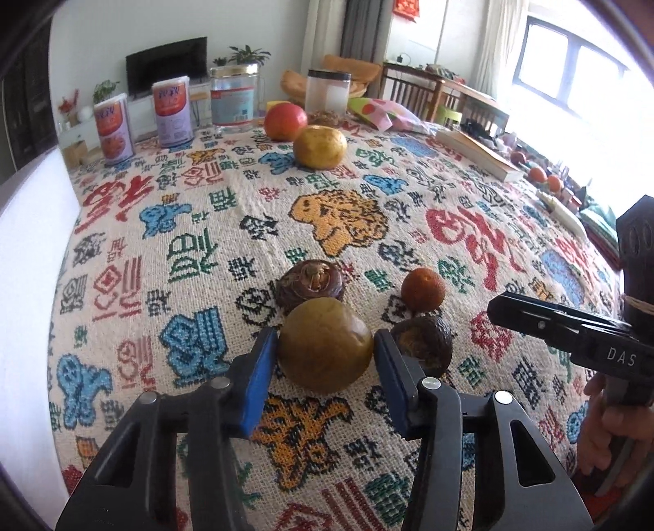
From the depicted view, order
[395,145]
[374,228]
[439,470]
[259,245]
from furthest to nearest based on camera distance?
1. [395,145]
2. [374,228]
3. [259,245]
4. [439,470]

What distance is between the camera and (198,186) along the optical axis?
25.3cm

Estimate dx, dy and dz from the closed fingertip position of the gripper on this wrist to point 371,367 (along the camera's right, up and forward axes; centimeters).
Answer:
(2.9, -2.4, 1.3)

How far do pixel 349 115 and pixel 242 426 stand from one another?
0.627 metres

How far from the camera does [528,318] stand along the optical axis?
0.111m

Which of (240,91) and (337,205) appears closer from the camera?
(337,205)

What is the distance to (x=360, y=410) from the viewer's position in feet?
0.407

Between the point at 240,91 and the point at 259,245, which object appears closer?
the point at 259,245

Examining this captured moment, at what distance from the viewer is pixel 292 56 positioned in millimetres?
2042

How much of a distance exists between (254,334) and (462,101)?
365.9 cm

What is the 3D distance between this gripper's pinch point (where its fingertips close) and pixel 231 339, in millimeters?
59

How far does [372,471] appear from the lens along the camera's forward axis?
0.100 m

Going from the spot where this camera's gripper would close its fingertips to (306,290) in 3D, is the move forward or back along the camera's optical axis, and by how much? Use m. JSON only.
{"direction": "forward", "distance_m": 0.020}

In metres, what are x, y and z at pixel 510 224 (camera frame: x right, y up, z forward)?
(0.271, 0.067, 0.288)

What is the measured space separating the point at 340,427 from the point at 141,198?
0.306m

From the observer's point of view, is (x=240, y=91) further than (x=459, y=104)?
No

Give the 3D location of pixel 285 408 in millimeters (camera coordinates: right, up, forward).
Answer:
(-21, -75, 121)

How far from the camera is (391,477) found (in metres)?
0.097

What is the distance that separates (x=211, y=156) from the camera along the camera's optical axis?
312mm

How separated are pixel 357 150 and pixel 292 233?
0.237m

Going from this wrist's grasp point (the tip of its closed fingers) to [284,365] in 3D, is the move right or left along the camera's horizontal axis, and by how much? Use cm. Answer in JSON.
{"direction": "left", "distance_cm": 1.8}

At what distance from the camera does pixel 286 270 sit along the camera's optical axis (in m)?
0.186

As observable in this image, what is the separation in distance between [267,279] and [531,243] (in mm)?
349

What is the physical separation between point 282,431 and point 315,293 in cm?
8.3

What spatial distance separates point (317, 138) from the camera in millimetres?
267

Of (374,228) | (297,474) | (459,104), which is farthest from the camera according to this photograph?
(459,104)

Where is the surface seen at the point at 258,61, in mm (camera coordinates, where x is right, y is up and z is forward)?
(-696, 2210, 1925)
